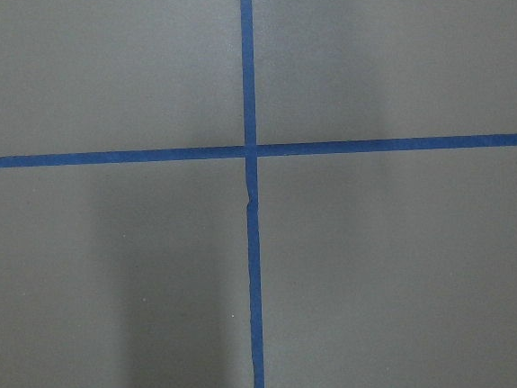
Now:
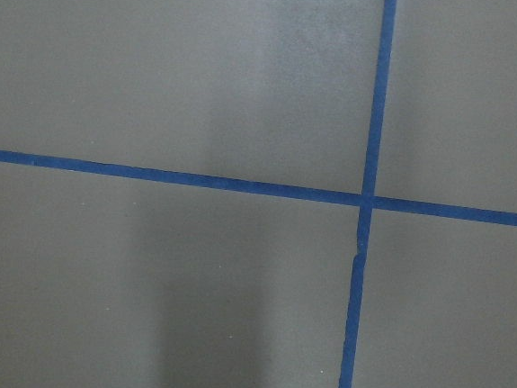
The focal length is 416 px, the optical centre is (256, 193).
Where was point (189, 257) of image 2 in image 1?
[93, 230]
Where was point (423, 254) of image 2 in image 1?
[309, 191]
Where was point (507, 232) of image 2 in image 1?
[382, 159]
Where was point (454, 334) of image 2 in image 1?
[348, 260]
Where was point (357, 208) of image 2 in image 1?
[243, 159]
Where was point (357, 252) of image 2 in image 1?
[249, 200]
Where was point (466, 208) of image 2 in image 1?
[341, 143]
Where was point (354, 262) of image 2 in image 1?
[248, 209]
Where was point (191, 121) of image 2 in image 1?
[76, 102]
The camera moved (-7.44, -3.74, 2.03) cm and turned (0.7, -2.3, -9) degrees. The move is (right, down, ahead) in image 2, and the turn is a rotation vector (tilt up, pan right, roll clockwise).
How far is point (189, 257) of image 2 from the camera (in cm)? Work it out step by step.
In image 1: (93, 230)
Lens distortion: small
With the camera's turn undone = (93, 230) rotated by (-0.7, 2.3, 9) degrees = (108, 210)
Shift in x = 108 - 189 = -81 px
Pixels from centre = 108 - 256 = -148 px
Depth = (focal length · move right - pixels from centre · move ahead) / shift = (416 · (-7.44) - (-148) · 2.03) / (-81) = (-3095.04 - (-300.44)) / (-81) = -2794.6 / (-81) = 34.5 cm
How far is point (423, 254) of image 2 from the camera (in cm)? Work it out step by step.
In image 1: (309, 191)
Lens distortion: small
With the camera's turn undone = (309, 191) rotated by (-0.7, 2.3, 9) degrees = (325, 206)
Shift in x = 325 - 423 = -98 px
Pixels from centre = 325 - 256 = 69 px
Depth = (focal length · move right - pixels from centre · move ahead) / shift = (416 · (-7.44) - 69 · 2.03) / (-98) = (-3095.04 - 140.07) / (-98) = -3235.11 / (-98) = 33.0 cm
